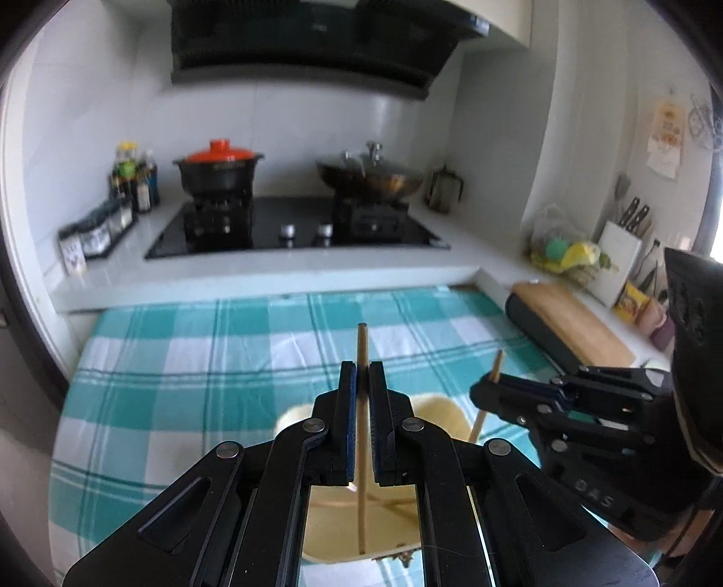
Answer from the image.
depth of the spot at (444, 162)
Answer in centimetres. Format: JSON
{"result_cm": 103.9}
Of the spot at (394, 146) and the spot at (554, 466), which has the smaller depth? Format: JSON
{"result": "spot at (554, 466)"}
Which object has the greater depth, the spot at (333, 456) or the spot at (283, 393)? Format: JSON
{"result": "spot at (283, 393)"}
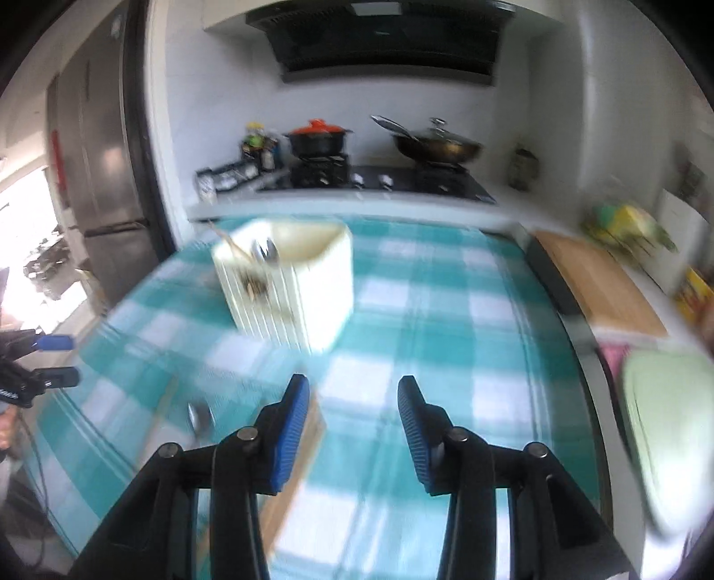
depth of the spot at (134, 330)
Answer in centimetres. Format: JSON
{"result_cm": 38.7}
Of the spot at (339, 241) and the spot at (437, 93), which has the smaller depth? Format: JSON
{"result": "spot at (339, 241)"}
Which object has the greater depth, the spot at (461, 221) or the spot at (248, 421)? Format: JSON
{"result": "spot at (461, 221)"}
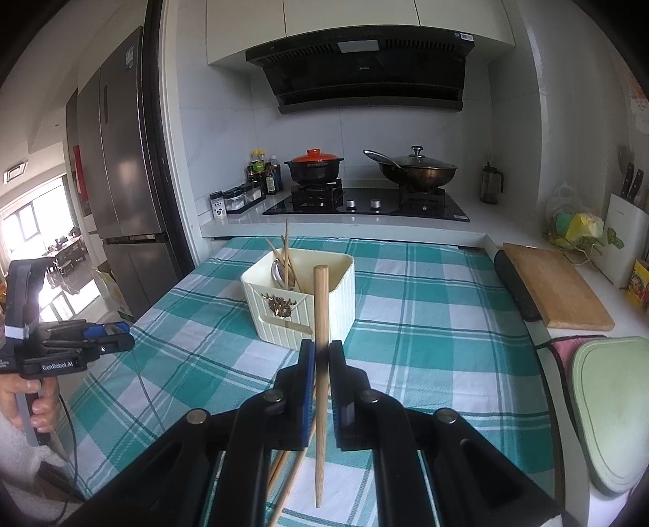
depth of the spot at (348, 466)
Answer in centimetres. Format: JSON
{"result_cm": 23.3}
Of the spot at (213, 287) and the spot at (280, 127), which has the smaller depth? Format: JSON
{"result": "spot at (213, 287)"}
Which object has the greater depth, the spot at (297, 259) or the spot at (376, 139)? Format: JSON
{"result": "spot at (376, 139)"}
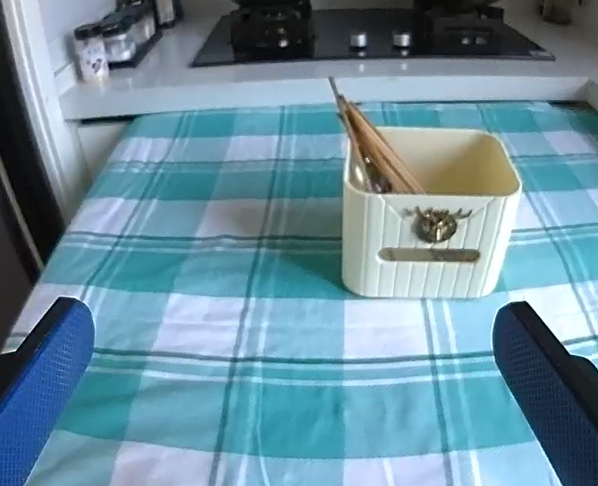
depth of the spot at (177, 37)
Answer in centimetres. Format: JSON
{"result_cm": 104.2}
Of the spot at (152, 311) and the spot at (547, 11), which has the smaller depth? Format: JSON
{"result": "spot at (152, 311)"}
